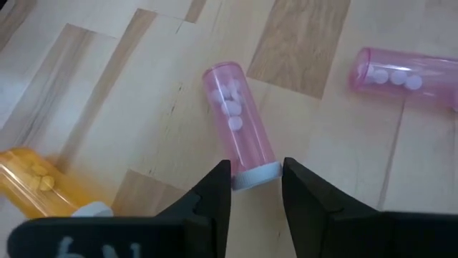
If the pink bottle at (255, 165) and the white cap at (96, 208) traded places in a tray, with the pink bottle at (255, 165) moving to where the white cap at (96, 208) is, which way in the image would the pink bottle at (255, 165) move, left or right?
Answer:
left
Leave the leftmost of the two items and take the other. Which one gets taken, the pink bottle at (255, 165) or the white cap at (96, 208)?
Answer:
the pink bottle
Reading the image from its top edge downward, does the pink bottle at (255, 165) come after the white cap at (96, 208)?
Answer:
no
